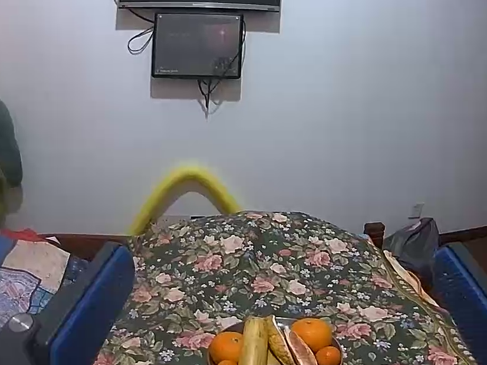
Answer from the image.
Work out which of the pale yellow stalk at x=253, y=352 and the smaller screen at x=197, y=44 is closer to the camera.
Answer: The pale yellow stalk.
the smaller screen at x=197, y=44 broader than 300 millimetres
Answer: Yes.
